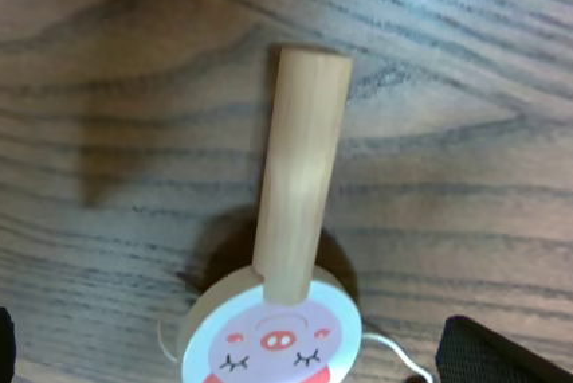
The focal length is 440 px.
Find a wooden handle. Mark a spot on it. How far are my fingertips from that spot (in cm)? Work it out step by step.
Where the fingertips would meet: pixel (226, 330), depth ~ 9.5 cm
Wooden handle: pixel (313, 81), depth ~ 9.4 cm
Forward = object depth - fingertip depth = 9.4 - 9.5 = -0.1 cm
Right of the fingertips ~ 1.9 cm
Down from the fingertips ~ -5.4 cm
Straight-line distance = sqrt(forward**2 + right**2 + down**2) = sqrt((-0.1)**2 + 1.9**2 + (-5.4)**2) = 5.7 cm
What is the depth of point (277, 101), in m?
0.101
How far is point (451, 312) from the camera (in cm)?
13.2
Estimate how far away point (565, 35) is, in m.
0.100
